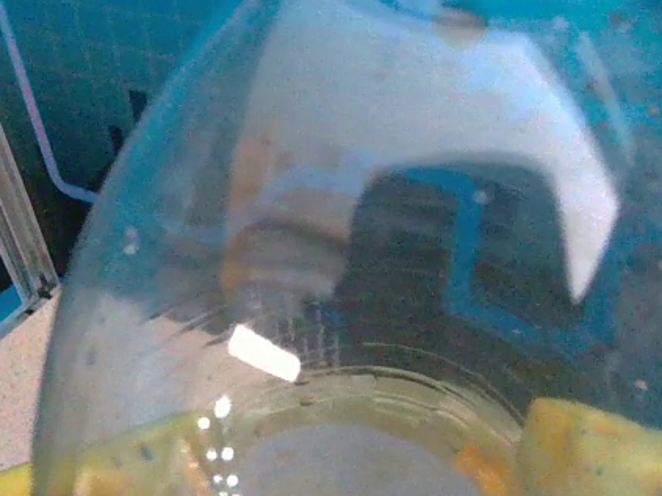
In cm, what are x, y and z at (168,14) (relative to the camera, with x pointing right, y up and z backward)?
(-13.5, 19.4, -50.3)

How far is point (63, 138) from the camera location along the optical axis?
65.9 cm

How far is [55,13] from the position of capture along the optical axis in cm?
55.9

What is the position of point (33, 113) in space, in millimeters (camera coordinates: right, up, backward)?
(-315, 143, -656)

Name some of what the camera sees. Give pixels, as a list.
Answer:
- clear bottle (409, 221)

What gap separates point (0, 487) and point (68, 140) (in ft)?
2.13

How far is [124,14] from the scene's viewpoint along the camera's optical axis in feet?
1.72

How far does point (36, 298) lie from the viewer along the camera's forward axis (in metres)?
0.81

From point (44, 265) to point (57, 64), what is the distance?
0.31m

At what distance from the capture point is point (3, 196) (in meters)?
0.74

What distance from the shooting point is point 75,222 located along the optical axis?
74.0 cm

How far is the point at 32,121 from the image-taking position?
2.179 feet

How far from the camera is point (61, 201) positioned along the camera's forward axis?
0.73 metres
